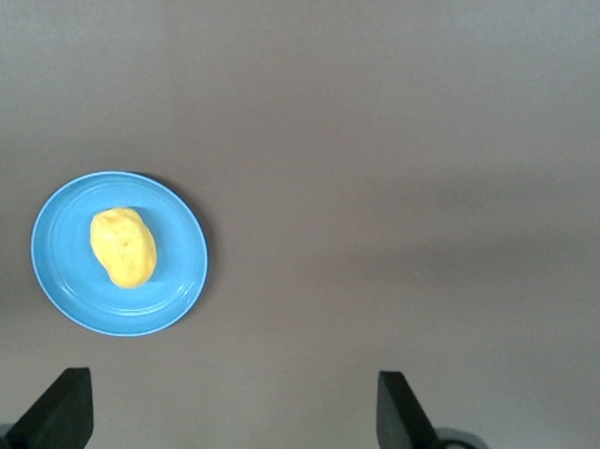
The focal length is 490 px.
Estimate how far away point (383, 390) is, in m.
0.14
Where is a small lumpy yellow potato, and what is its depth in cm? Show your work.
Location: (122, 241)
Edges: (103, 212), (146, 280)
Size in pixels = sqrt((146 - 103)^2 + (280 - 212)^2) = 80 px
True size ≈ 8.7 cm
Depth = focal length * true size / size in pixels = 490 * 8.7 / 80 = 53.3 cm
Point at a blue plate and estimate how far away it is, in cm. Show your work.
Location: (74, 281)
Edges: (32, 253), (206, 253)
Size in pixels = 206 - 32 = 174 px
True size ≈ 19.8 cm
Depth = focal length * true size / size in pixels = 490 * 19.8 / 174 = 55.8 cm
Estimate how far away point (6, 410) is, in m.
0.62
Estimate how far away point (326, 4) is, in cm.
50.3
